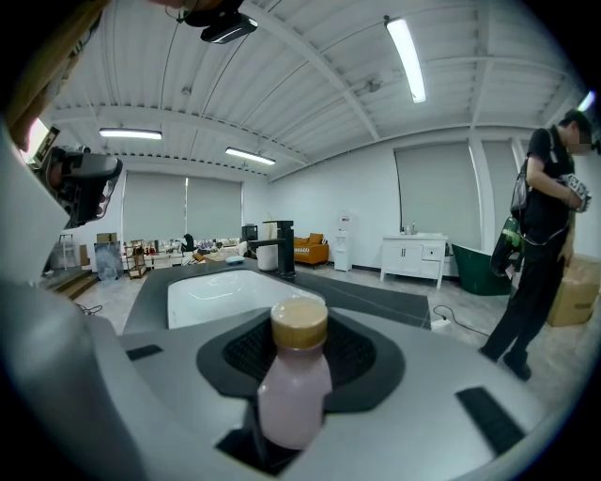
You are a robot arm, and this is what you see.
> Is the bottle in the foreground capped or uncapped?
It is capped.
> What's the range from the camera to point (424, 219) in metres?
1.94 m
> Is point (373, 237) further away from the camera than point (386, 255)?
yes
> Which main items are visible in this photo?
The photo shows a capped bottle, a sink, a black tap, an orange sofa, a white cabinet, a green tub, a cardboard box and a standing person.
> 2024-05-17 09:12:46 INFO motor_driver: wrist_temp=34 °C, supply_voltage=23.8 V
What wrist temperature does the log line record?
The log line records a wrist temperature of 34 °C.
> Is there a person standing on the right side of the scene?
Yes, there is.
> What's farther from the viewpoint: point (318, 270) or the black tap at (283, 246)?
point (318, 270)
